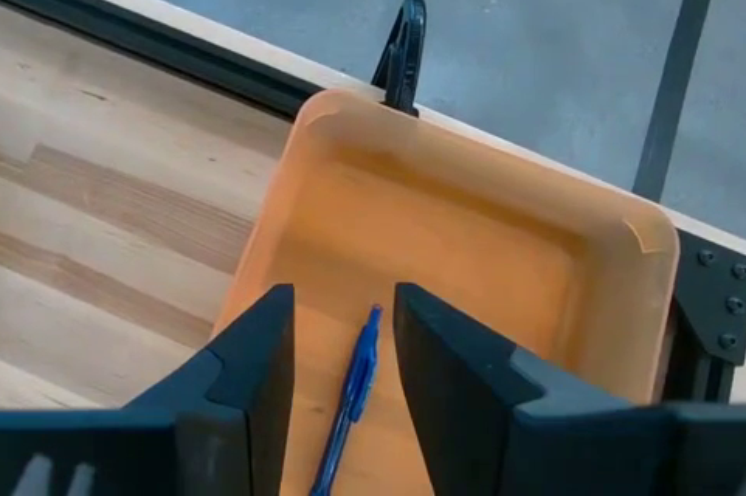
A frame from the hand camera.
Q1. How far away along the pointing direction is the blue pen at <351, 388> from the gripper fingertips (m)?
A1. 0.12m ahead.

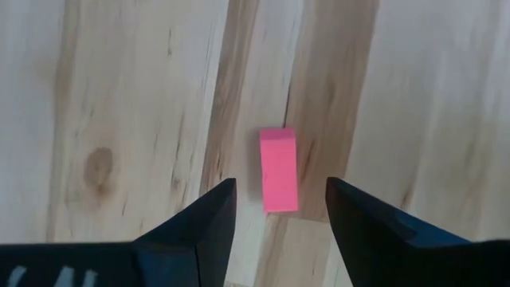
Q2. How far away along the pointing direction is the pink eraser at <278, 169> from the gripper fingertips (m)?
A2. 0.04m ahead.

